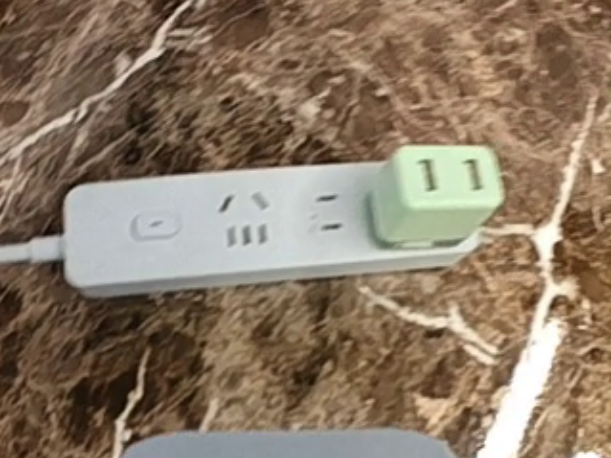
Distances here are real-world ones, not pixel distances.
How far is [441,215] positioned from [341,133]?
9.7cm

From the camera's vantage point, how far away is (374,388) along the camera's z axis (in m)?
0.276

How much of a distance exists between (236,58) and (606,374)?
24.1 cm

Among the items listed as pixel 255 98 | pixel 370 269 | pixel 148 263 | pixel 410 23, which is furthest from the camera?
pixel 410 23

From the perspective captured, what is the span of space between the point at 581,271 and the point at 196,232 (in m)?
0.189

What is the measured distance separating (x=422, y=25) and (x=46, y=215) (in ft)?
0.719

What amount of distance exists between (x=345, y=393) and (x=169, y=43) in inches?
7.59

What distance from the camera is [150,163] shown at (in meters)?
0.299

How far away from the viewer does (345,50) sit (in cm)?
33.4

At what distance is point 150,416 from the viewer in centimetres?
25.9

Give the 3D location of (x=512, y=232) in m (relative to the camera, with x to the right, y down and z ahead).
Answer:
(0.101, 0.001, 0.311)

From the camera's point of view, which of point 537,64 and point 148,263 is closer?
point 148,263

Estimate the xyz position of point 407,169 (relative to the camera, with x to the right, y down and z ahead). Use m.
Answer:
(0.036, -0.021, 0.232)

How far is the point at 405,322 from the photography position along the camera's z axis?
11.33 inches

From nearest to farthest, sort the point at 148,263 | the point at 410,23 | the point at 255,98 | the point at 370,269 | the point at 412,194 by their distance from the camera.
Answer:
the point at 412,194 → the point at 148,263 → the point at 370,269 → the point at 255,98 → the point at 410,23

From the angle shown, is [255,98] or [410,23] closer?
[255,98]

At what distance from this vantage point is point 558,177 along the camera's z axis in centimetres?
32.6

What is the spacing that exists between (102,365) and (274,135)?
0.133 m

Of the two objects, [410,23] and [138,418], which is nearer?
[138,418]

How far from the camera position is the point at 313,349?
10.97 inches

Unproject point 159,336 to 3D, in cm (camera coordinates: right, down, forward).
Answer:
(-6.2, 4.5, 27.2)

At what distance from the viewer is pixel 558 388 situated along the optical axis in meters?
0.287

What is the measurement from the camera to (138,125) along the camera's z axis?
30.5cm
